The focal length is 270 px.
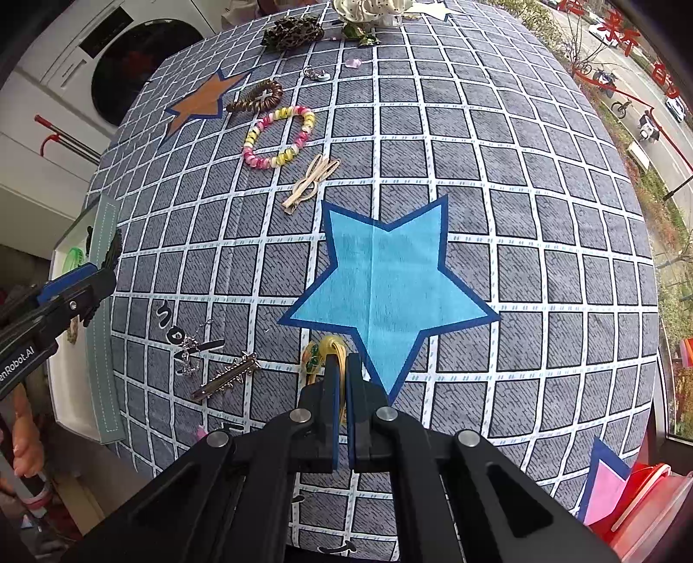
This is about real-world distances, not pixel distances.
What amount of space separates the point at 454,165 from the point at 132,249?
1.035 ft

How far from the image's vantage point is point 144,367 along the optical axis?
0.634 feet

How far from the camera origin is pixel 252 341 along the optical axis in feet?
0.57

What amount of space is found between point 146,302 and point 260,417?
155 mm

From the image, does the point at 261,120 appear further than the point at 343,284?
Yes

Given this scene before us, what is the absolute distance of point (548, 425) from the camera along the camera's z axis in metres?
0.12

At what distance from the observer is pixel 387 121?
18.2 cm

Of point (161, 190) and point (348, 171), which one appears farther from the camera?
point (161, 190)

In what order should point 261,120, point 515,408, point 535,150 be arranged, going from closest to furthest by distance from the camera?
1. point 515,408
2. point 535,150
3. point 261,120

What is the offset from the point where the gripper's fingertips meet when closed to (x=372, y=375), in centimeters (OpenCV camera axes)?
(1.9, 1.1, 2.5)

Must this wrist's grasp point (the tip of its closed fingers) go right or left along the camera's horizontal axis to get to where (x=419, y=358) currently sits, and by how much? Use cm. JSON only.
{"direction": "right", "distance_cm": 4.7}

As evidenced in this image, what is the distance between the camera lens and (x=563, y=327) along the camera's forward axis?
0.13 meters

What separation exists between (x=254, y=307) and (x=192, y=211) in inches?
4.60

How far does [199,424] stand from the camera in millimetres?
172

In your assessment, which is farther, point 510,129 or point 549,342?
point 510,129

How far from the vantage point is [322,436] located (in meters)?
0.07

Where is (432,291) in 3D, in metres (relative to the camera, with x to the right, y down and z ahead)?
(0.057, -0.002, 0.155)

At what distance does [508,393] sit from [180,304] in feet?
0.82

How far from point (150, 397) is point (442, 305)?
10.00 inches

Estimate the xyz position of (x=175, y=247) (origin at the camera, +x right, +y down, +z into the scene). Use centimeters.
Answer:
(-14.7, -4.3, 20.4)

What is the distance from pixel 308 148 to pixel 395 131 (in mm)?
72

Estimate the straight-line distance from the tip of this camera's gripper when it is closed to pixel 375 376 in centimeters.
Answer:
3.4

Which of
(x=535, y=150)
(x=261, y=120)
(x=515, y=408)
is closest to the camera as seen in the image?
(x=515, y=408)

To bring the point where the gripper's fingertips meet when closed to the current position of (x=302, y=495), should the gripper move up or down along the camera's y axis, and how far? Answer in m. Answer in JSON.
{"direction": "down", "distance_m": 0.104}

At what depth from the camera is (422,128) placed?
17.4 centimetres

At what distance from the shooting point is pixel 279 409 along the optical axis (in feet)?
0.53

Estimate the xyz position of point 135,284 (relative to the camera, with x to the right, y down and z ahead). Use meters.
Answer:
(-0.206, -0.011, 0.212)
